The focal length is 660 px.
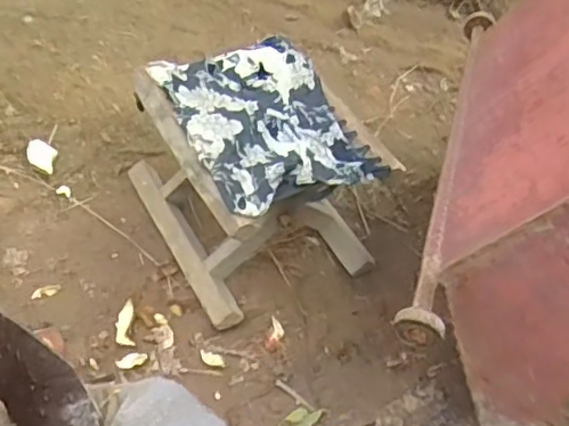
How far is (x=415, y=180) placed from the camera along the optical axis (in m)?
0.959

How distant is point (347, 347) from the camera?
30.92 inches

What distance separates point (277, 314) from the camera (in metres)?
0.784

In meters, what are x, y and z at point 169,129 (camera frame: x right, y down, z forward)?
(-0.125, -0.091, 0.712)

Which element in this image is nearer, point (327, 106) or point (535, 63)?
point (535, 63)

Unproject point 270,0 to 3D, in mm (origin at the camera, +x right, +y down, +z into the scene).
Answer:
(-33, -508, 1582)

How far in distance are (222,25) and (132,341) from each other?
25.22 inches

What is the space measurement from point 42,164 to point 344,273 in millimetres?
432

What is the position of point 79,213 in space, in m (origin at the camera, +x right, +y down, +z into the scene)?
(-0.273, 0.001, 0.873)

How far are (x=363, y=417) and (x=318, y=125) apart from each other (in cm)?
32.3

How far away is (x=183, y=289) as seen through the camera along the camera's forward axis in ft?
2.645

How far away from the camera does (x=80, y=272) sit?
80.6cm

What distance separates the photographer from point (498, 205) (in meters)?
0.568

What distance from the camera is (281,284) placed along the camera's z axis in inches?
32.43

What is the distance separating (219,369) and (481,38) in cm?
52.1

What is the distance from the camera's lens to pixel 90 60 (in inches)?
40.93

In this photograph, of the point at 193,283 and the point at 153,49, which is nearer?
the point at 193,283

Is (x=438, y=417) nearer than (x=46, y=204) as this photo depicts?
Yes

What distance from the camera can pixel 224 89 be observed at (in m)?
0.766

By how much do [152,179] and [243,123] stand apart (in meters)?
0.219

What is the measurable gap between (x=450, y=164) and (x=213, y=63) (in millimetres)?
307

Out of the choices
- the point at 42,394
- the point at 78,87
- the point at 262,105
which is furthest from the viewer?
the point at 78,87

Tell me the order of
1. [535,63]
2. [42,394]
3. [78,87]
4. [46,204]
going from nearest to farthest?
1. [42,394]
2. [535,63]
3. [46,204]
4. [78,87]
